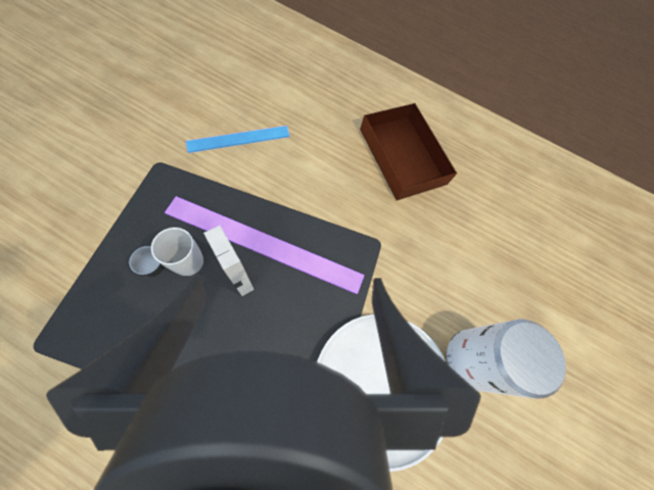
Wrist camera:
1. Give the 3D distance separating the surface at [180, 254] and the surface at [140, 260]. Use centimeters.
5
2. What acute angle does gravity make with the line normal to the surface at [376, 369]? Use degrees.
0
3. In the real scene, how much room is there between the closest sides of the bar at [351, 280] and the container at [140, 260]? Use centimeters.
5
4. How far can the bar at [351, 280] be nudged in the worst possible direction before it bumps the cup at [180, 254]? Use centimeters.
3
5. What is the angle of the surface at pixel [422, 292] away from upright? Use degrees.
90
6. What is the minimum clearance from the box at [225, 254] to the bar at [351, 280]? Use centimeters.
2
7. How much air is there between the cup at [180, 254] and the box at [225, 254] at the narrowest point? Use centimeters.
3
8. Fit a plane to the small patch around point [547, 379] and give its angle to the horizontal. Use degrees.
0
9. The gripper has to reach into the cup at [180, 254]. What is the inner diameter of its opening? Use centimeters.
4
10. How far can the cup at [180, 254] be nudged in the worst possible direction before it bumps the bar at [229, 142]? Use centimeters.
15
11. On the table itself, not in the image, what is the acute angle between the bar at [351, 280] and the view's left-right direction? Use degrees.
22
